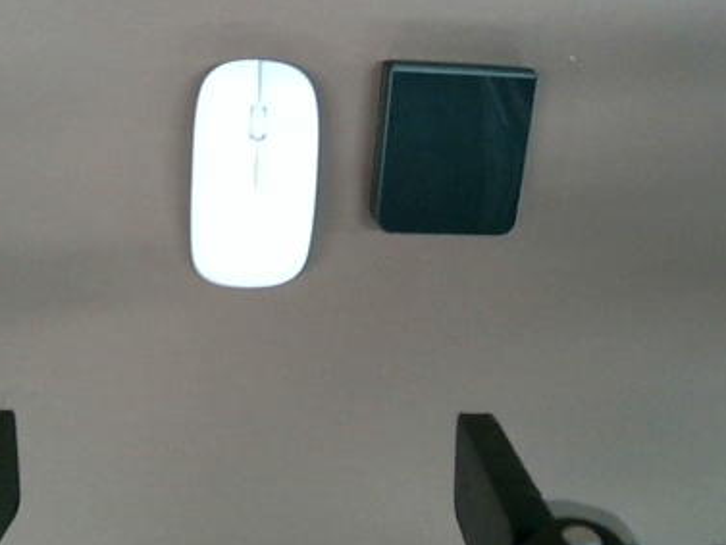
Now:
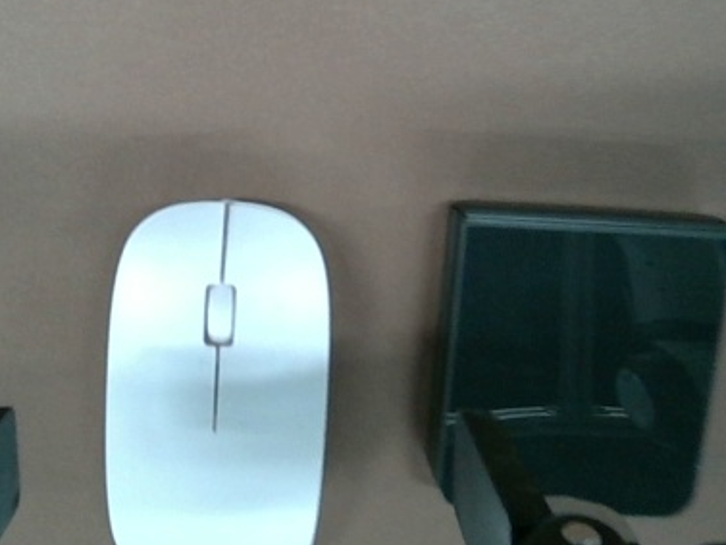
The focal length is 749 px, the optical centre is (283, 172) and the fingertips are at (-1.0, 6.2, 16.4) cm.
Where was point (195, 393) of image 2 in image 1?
[244, 168]
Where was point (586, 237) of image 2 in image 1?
[457, 78]
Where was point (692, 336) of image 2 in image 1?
[513, 134]
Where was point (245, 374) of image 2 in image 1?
[272, 157]
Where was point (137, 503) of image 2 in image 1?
[211, 232]
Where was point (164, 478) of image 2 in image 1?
[226, 218]
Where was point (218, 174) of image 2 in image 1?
[252, 45]
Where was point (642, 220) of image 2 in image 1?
[487, 69]
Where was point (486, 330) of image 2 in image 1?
[403, 133]
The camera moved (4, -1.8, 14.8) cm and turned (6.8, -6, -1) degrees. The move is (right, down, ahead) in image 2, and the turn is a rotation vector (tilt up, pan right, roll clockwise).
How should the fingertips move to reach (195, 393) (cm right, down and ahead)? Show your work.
In image 1: (244, 168)
Lens distortion: small
Corrected for the turn = (244, 168) rotated by (-6.8, 6, 1) degrees = (322, 257)
Disparity in y = 257 - 393 = -136 px
Pixels from centre = 257 - 172 = 85 px
Depth = (focal length * move down - pixels from centre * move ahead) / disparity = (749 * (-1.8) - 85 * 14.8) / (-136) = (-1348.2 - 1258) / (-136) = -2606.2 / (-136) = 19.2 cm
Right of the camera = (x - centre x) * depth / focal length = (195 - 283) * 19.2 / 749 = -2.3 cm
Down from the camera = (y - centre y) * depth / focal length = (393 - 172) * 19.2 / 749 = 5.7 cm
From the fingertips = (right, down, depth) - fingertips = (-2.3, 5.7, 19.2) - (-1.0, 6.2, 16.4) = (-1.3, -0.5, 2.8) cm
Would closing now pinch that exact spot? no
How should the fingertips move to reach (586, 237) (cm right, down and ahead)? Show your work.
In image 1: (457, 78)
Lens distortion: small
Corrected for the turn = (457, 78) rotated by (-6.8, 6, 1) degrees = (541, 170)
Disparity in y = 170 - 237 = -67 px
Pixels from centre = 170 - 172 = -2 px
Depth = (focal length * move down - pixels from centre * move ahead) / disparity = (749 * (-1.8) - (-2) * 14.8) / (-67) = (-1348.2 - (-29.6)) / (-67) = -1318.6 / (-67) = 19.7 cm
Right of the camera = (x - centre x) * depth / focal length = (586 - 283) * 19.7 / 749 = 8.0 cm
Down from the camera = (y - centre y) * depth / focal length = (237 - 172) * 19.7 / 749 = 1.7 cm
From the fingertips = (right, down, depth) - fingertips = (8.0, 1.7, 19.7) - (-1.0, 6.2, 16.4) = (9.0, -4.5, 3.3) cm
Would closing now pinch that exact spot? no
